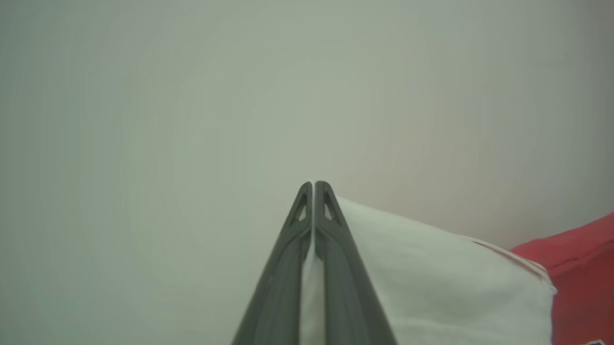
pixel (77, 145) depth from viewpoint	27.1cm
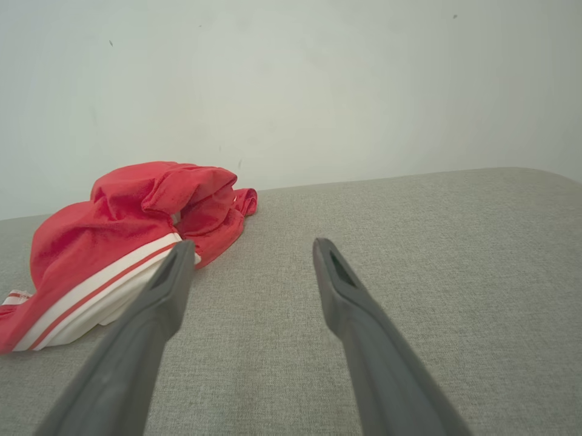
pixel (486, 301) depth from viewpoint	21.7cm
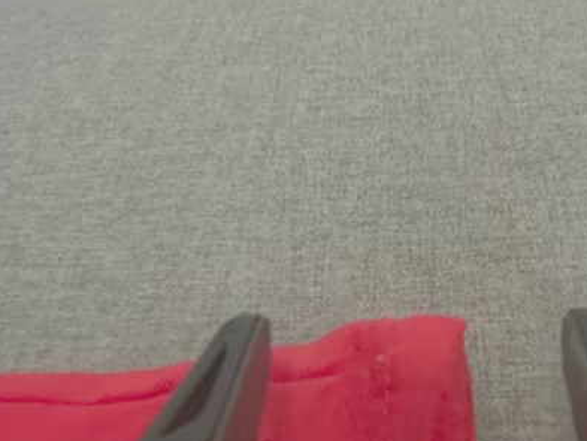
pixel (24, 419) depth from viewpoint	13.3cm
